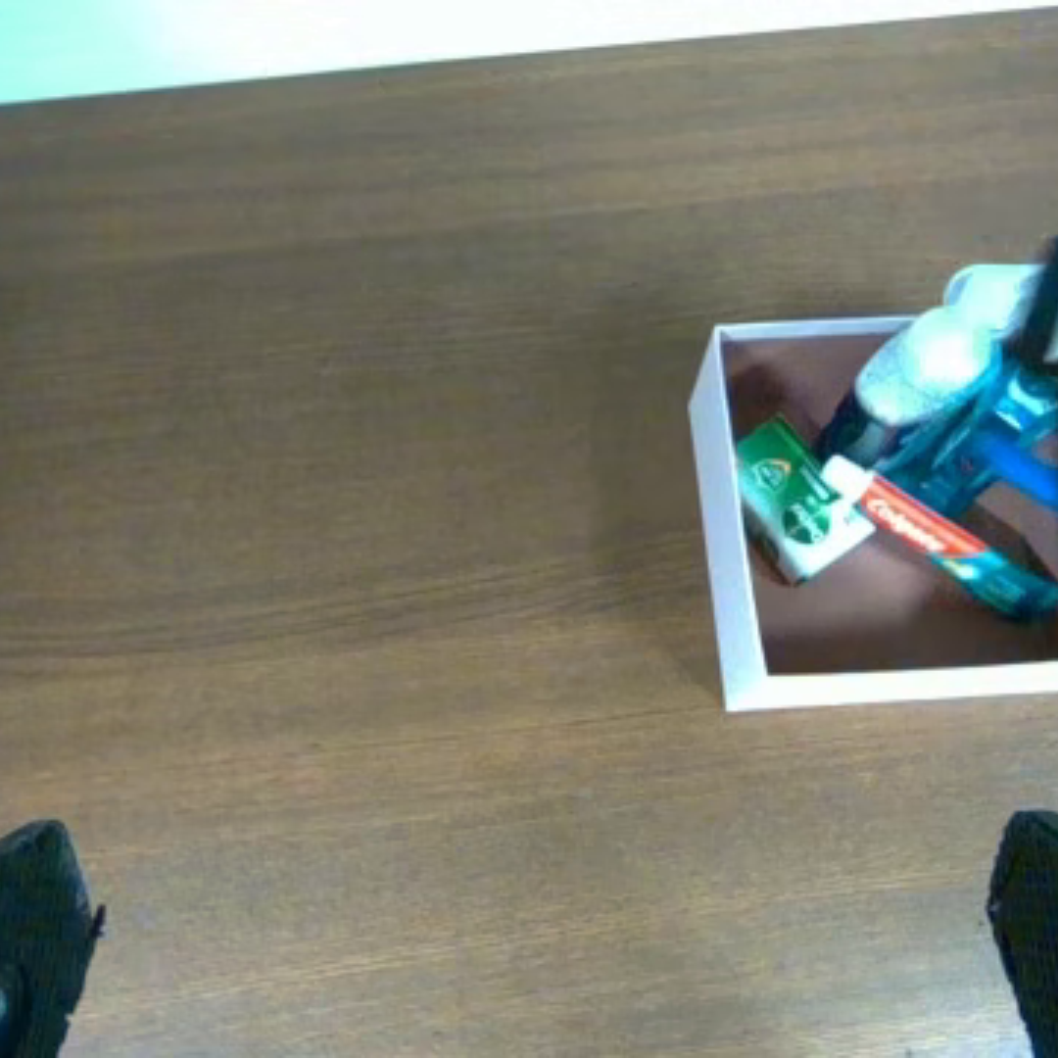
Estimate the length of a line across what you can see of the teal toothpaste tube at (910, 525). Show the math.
Physical size: about 14.9 cm
Edge pixels: (824, 473), (1052, 613)
Apparent size = sqrt((1052 - 824)^2 + (613 - 473)^2) = 268 px
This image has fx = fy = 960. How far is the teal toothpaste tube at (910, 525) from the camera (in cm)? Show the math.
Depth = focal length * physical size / apparent size = 960 * 14.9 / 268 = 53.4 cm
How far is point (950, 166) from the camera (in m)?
0.66
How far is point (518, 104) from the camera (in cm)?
67.5
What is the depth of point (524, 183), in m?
0.65
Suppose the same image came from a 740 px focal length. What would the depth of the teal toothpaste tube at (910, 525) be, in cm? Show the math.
Depth = focal length * physical size / apparent size = 740 * 14.9 / 268 = 41.1 cm
